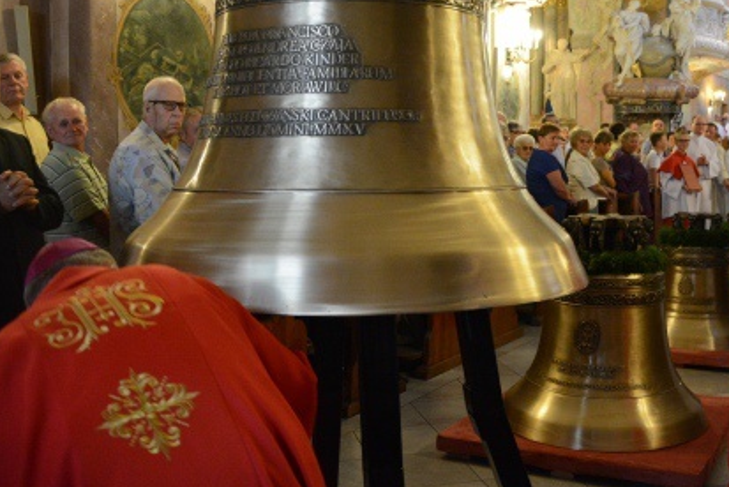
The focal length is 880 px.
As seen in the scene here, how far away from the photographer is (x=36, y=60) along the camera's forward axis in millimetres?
5714

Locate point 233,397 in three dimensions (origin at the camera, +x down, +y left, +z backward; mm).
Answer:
(253, 212, -1481)

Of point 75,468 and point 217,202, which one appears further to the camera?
point 217,202

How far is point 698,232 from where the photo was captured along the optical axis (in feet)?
22.2

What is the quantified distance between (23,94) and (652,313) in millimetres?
3530

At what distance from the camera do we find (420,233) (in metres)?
1.63

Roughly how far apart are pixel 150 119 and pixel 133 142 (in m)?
0.17

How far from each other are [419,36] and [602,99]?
15628mm

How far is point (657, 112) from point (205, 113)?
15741mm

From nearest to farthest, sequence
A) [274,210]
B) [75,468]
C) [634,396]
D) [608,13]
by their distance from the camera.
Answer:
[75,468]
[274,210]
[634,396]
[608,13]

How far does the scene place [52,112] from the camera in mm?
4462

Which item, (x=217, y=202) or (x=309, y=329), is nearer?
(x=217, y=202)

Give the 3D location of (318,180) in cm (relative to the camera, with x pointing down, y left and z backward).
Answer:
(-12, 9, -173)

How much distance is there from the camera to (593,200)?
8.62 meters

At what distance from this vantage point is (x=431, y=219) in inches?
65.8

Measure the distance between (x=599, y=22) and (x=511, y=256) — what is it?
52.4ft

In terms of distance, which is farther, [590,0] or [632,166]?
[590,0]

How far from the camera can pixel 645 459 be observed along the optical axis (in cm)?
416

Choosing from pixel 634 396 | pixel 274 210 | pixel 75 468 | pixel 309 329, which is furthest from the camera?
pixel 634 396

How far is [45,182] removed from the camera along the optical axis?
395 cm

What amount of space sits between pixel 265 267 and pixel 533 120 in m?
15.4

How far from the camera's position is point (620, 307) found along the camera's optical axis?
443cm

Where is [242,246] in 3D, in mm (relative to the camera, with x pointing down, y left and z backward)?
(4, 222, -1644)
